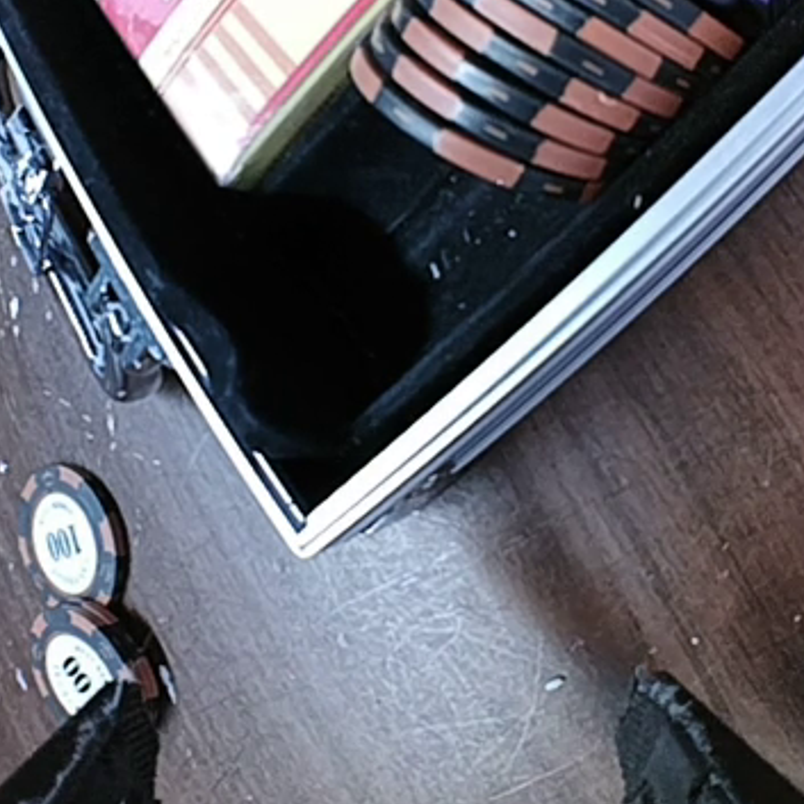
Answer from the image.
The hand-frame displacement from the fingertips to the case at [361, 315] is zero centimetres left, three centimetres up and six centimetres forward.
